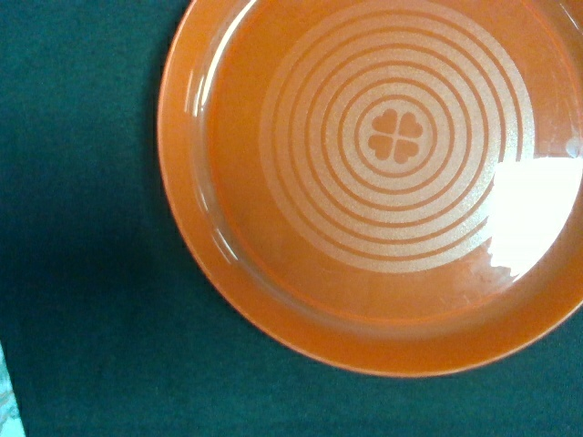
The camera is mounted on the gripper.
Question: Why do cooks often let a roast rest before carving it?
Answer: Resting lets the meat hold on to more of its juices when it is cut.

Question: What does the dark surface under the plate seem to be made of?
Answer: It seems to be made of fabric, like a cloth.

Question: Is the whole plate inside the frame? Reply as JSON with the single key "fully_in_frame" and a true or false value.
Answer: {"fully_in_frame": false}

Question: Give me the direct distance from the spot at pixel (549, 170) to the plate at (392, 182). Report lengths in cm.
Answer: roughly 6.4 centimeters

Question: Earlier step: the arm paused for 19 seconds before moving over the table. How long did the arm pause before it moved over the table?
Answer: 19 seconds

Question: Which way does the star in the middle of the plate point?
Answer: The design in the middle of the plate isn't a star; it's a four-leaf clover with heart-shaped leaves.

